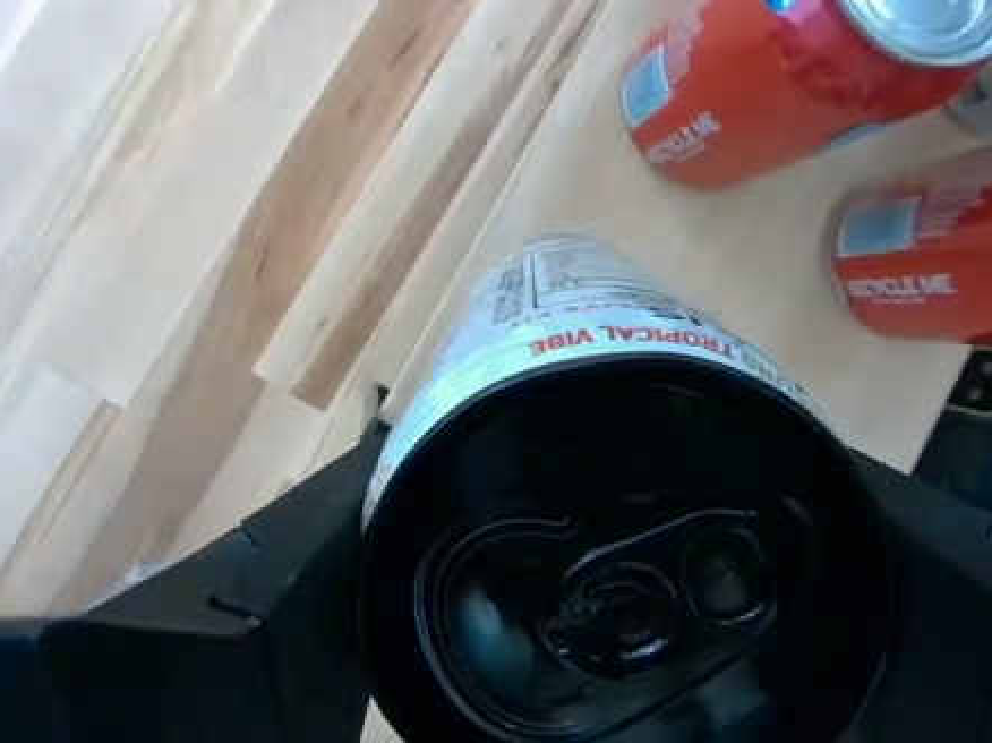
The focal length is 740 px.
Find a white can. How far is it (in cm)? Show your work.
Pixel: (626, 540)
Opposite edges: (368, 491), (868, 491)
Size in the image = 868 - 368 = 500 px
True size ≈ 5.4 cm
Depth = focal length * true size / size in the image = 740 * 5.4 / 500 = 8.0 cm
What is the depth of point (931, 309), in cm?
23.7
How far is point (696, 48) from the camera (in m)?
0.196
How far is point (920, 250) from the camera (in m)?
0.231
